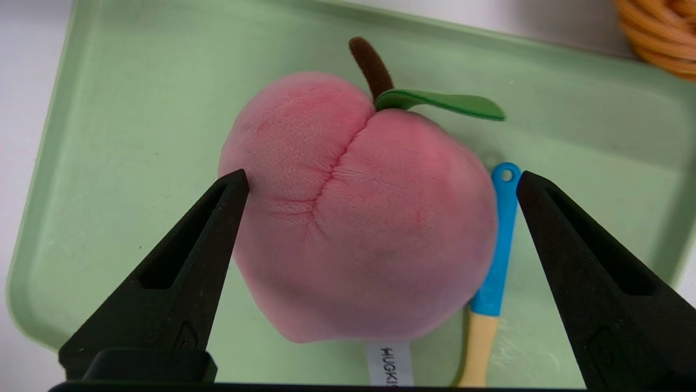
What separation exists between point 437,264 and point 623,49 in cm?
15.7

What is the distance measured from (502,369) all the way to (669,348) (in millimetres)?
145

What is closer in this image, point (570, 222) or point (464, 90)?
point (570, 222)

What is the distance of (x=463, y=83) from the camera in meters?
0.192

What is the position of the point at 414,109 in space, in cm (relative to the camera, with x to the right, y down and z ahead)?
(3.5, -4.9, 19.6)

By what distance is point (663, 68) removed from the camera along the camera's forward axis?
0.511 feet

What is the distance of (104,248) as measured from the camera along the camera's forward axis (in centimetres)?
24.5

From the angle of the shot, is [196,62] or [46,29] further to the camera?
[46,29]

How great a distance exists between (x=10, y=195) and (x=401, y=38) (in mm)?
309

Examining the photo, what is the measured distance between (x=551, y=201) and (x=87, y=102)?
29.4 centimetres

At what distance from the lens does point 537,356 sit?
184 millimetres

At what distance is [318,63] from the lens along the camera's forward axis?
8.29 inches

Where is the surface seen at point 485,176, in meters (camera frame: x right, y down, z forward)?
(0.049, -0.008, 0.129)

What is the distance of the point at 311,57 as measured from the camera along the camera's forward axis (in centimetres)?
21.2

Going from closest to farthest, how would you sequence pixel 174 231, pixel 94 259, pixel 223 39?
pixel 174 231 < pixel 223 39 < pixel 94 259

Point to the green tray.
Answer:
(136, 130)

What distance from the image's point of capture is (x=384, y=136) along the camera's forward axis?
121 mm

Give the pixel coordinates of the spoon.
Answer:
[501,246]

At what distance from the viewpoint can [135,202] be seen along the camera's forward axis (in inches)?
9.42
